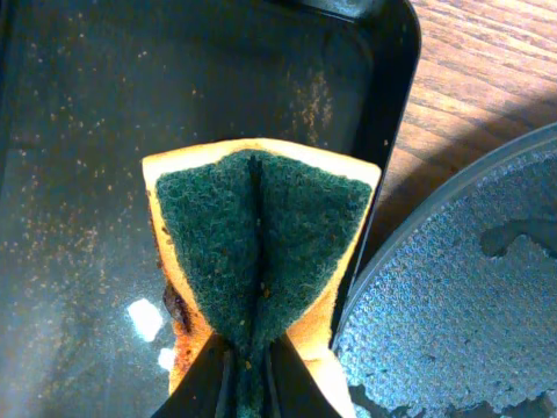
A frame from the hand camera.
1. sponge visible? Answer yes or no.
Yes.
